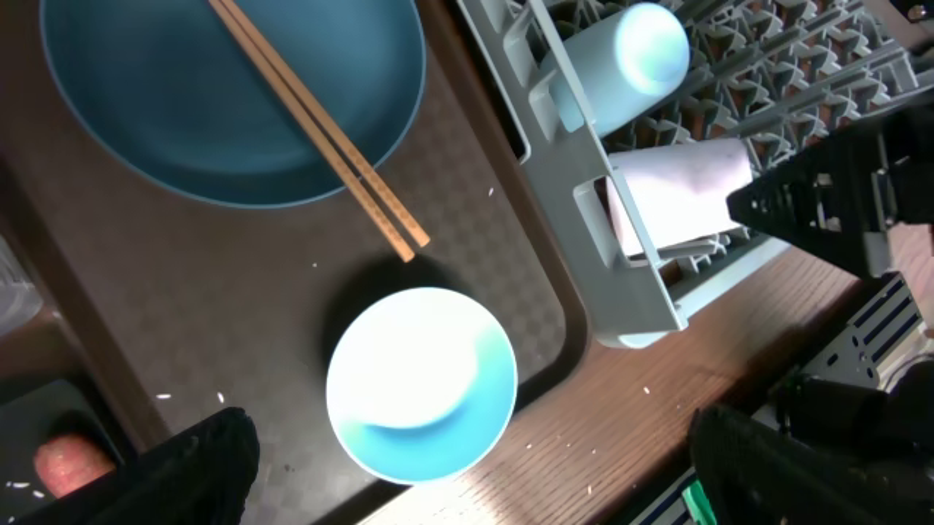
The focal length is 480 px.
How should the TCP move, along its own three axes, to reach the dark blue dish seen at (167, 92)? Round it.
Answer: 0.19 m to the left / 0.04 m up / 0.24 m forward
how far till the fingertips are even with the brown serving tray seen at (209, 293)
Round it.
Answer: about 0.19 m
Distance, please: fingertips to the light blue bowl seen at (419, 454). Round it.
Answer: about 0.24 m
how much do we shift the wrist sideways to center the fingers on the brown serving tray
Round it.
Answer: 0.17 m to the left
